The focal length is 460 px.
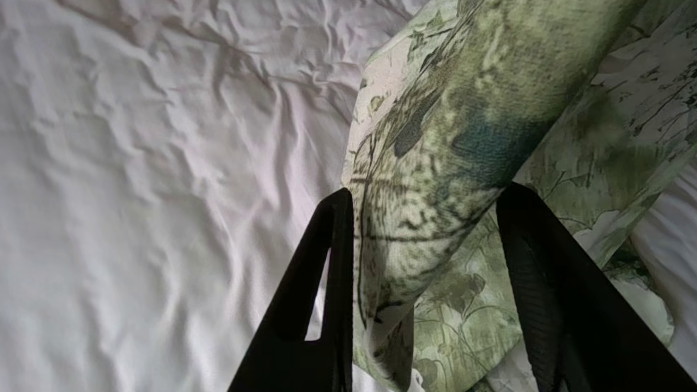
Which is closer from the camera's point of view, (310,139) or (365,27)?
(310,139)

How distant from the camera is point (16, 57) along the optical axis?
0.558 m

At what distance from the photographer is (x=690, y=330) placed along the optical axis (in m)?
0.478

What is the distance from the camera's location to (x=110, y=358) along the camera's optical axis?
42.1cm

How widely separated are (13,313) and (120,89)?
0.264 m

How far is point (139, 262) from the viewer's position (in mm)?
465

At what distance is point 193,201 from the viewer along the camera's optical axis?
19.79 inches

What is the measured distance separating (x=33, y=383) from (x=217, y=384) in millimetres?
153

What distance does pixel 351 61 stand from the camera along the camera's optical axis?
0.617m

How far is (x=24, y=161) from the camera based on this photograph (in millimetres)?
502

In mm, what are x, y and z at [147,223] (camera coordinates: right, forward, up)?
(-205, 485, -29)

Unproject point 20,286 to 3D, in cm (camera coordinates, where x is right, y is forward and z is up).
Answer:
(-30.4, 44.4, -8.5)

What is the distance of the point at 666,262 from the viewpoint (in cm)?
51.7

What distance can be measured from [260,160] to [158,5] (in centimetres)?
27.1

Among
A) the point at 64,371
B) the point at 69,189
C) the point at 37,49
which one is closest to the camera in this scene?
the point at 64,371

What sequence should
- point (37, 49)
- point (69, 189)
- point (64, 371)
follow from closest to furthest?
1. point (64, 371)
2. point (69, 189)
3. point (37, 49)

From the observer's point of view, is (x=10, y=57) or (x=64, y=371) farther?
(x=10, y=57)

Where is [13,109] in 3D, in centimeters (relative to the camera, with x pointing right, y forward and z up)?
(-36.2, 52.9, 9.3)

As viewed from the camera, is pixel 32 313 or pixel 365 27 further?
pixel 365 27

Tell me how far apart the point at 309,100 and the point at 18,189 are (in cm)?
31.8

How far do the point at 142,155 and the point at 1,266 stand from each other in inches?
6.54

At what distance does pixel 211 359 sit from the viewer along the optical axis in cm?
42.7
